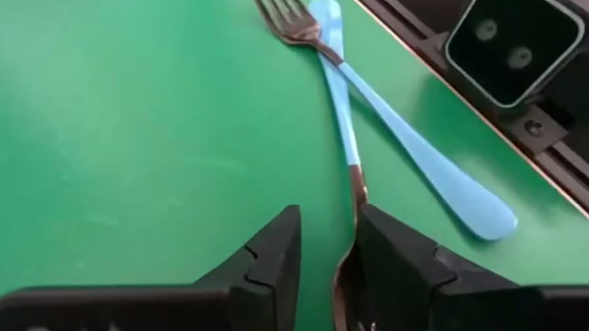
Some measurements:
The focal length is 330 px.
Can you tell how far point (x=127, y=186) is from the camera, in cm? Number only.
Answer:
11.0
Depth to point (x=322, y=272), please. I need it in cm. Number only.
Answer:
9.7
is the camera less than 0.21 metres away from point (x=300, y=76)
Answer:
yes
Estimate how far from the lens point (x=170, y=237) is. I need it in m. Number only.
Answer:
0.101
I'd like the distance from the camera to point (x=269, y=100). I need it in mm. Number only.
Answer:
132
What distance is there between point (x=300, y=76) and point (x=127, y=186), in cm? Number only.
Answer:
7.9
